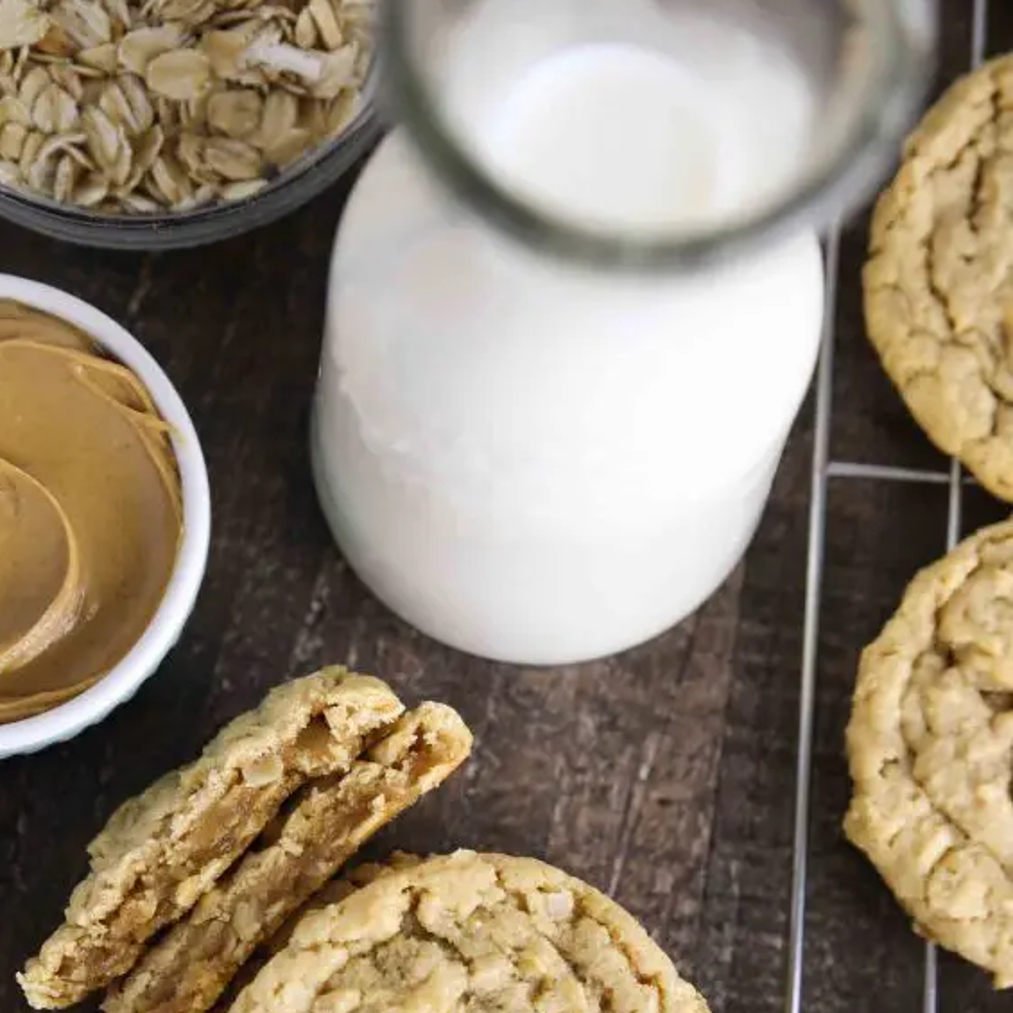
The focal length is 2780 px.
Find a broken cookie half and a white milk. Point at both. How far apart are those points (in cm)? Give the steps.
Broken cookie half: at (235, 857), depth ≈ 41.6 cm
White milk: at (567, 368), depth ≈ 35.4 cm
Offset in the image plane ≈ 7.8 cm
Depth offset = 41.6 − 35.4 = 6.2 cm
Straight-line distance = √(offset in the image plane² + depth offset²) = √(7.8² + 6.2²) = 10.0 cm
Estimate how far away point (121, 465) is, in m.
0.40
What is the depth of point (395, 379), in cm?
36.9
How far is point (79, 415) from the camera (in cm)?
39.9
